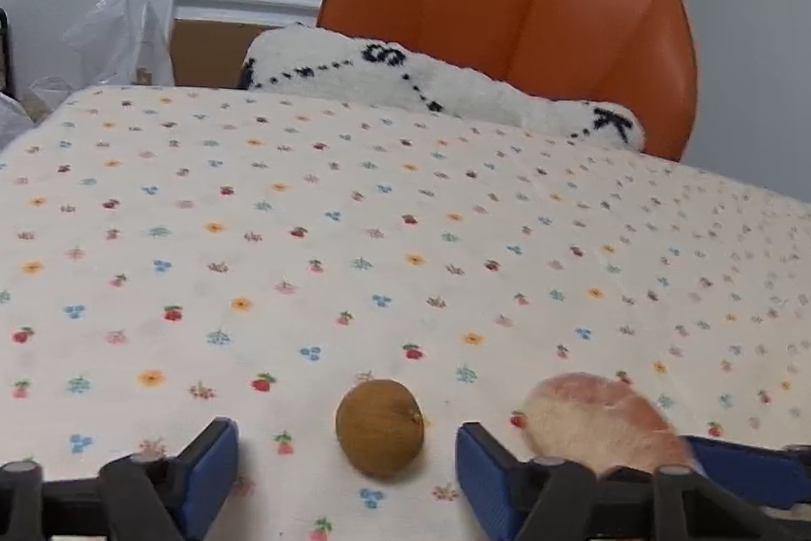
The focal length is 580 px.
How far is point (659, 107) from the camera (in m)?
0.574
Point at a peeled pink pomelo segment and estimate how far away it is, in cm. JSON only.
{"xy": [596, 420], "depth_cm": 16.9}
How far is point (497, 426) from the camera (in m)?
0.188
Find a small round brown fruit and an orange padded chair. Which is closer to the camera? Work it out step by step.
Small round brown fruit: pixel (380, 429), depth ≈ 15.7 cm
Orange padded chair: pixel (511, 6), depth ≈ 65.5 cm
Comparison: 15.7 < 65.5
Closer: small round brown fruit
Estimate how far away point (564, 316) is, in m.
0.239
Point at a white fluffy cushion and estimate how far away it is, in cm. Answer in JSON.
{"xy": [434, 87], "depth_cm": 61.1}
